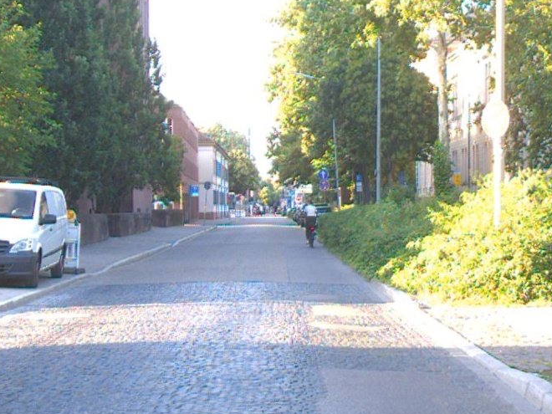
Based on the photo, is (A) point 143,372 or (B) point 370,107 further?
(B) point 370,107

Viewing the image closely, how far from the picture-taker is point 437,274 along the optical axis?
871 inches

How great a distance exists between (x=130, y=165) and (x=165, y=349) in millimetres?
51346

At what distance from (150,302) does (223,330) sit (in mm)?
5525

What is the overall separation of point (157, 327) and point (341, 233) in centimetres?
2825

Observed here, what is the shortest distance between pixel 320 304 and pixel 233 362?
25.8 feet

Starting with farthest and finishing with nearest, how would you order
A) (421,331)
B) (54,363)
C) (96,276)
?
(96,276), (421,331), (54,363)

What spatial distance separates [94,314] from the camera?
19.0 metres

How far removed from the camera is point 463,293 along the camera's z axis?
69.2 ft

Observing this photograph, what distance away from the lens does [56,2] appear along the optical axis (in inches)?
1694

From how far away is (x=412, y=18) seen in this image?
39753mm

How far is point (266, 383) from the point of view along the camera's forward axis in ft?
36.1

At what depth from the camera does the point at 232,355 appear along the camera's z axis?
43.0 feet

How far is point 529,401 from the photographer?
1028 cm

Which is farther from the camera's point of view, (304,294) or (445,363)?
(304,294)

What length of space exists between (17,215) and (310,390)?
51.3ft

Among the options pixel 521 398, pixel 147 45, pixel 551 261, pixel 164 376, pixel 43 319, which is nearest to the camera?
pixel 521 398

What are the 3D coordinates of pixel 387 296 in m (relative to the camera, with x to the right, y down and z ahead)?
(1.83, 1.41, 22.16)

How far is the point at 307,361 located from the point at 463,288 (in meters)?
8.94

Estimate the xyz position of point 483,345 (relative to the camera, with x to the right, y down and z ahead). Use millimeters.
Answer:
(2137, 1369, 13942)

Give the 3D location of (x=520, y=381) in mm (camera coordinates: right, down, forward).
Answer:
(2051, 1398, 11291)

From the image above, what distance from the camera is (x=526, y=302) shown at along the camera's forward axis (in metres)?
19.4

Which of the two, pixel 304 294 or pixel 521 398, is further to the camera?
pixel 304 294
